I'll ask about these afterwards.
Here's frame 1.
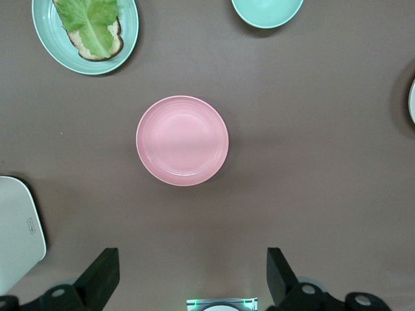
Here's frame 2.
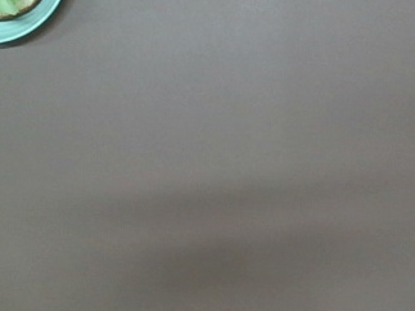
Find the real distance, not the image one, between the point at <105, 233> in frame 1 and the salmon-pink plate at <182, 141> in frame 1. 0.307 meters.
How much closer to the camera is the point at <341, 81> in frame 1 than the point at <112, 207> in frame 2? 0.097 meters.
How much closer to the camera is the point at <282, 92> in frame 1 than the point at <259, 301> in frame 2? 0.102 meters.
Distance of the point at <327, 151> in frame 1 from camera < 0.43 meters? No.
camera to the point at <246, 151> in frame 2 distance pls 0.604 meters.
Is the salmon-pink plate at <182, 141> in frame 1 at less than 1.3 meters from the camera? Yes.
